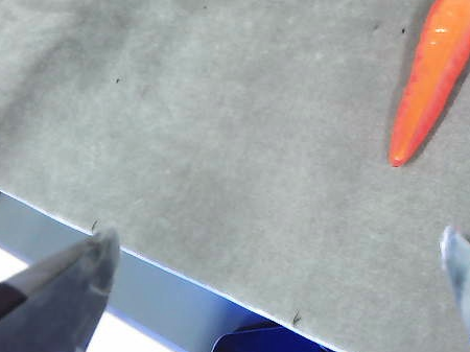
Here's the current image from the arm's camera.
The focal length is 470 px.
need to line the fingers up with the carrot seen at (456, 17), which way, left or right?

right

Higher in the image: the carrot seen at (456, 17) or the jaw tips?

the carrot seen at (456, 17)

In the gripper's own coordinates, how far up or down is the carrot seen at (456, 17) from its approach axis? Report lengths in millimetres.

up: 37

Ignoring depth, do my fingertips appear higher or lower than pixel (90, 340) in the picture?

higher

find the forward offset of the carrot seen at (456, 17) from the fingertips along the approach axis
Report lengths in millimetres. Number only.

241

